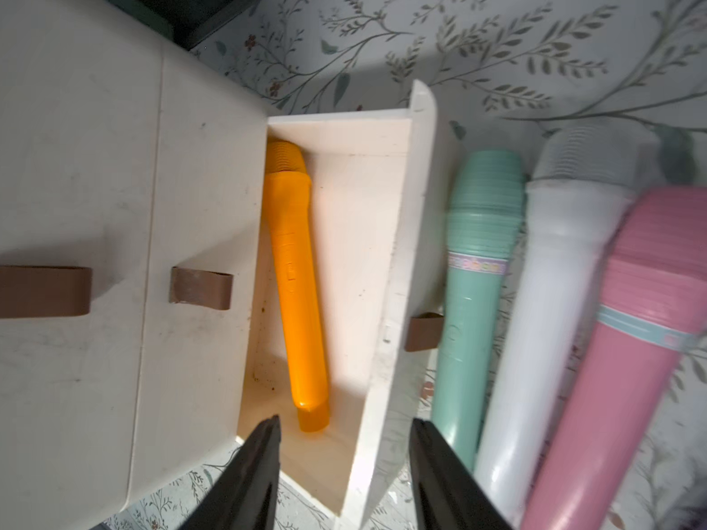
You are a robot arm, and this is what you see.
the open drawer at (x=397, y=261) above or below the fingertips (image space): Above.
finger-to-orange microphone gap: 177 mm.
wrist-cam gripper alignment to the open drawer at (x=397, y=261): Right 27 mm; up 9 mm.
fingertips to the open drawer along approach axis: 99 mm.
